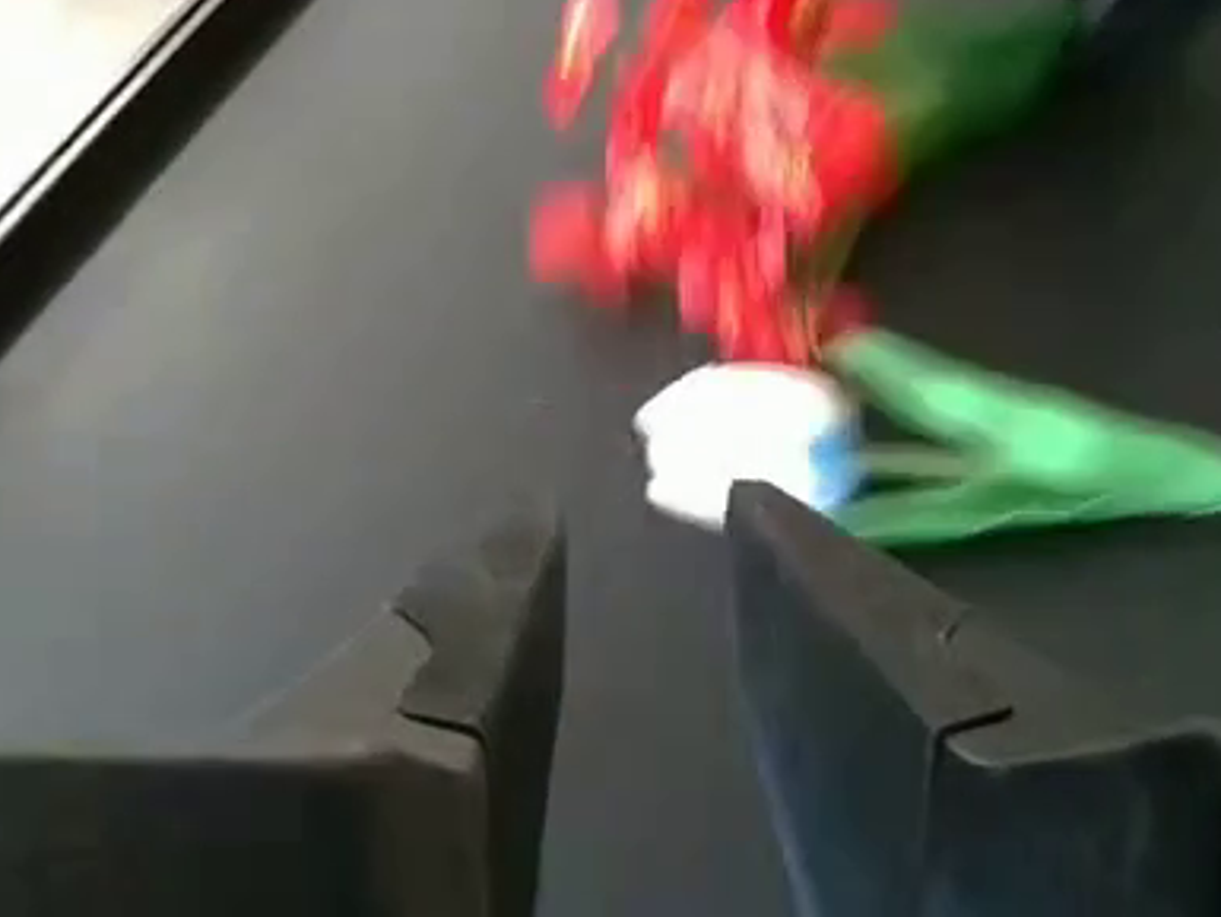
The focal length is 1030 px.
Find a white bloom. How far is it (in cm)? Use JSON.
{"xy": [746, 436], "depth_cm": 23.7}
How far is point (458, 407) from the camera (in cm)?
29.0
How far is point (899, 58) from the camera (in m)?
0.29
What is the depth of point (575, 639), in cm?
24.3
